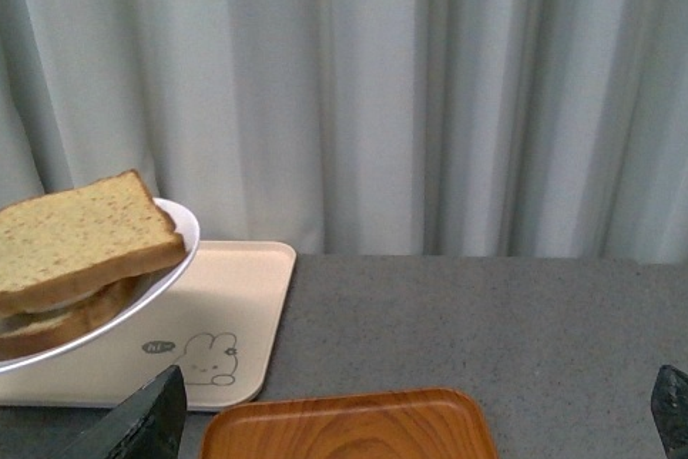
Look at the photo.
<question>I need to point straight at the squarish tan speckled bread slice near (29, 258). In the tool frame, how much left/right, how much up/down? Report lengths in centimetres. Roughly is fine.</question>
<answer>Left by 22 cm, down by 11 cm.</answer>
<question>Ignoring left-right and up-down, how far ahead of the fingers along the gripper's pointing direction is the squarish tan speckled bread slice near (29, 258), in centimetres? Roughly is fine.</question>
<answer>23 cm.</answer>
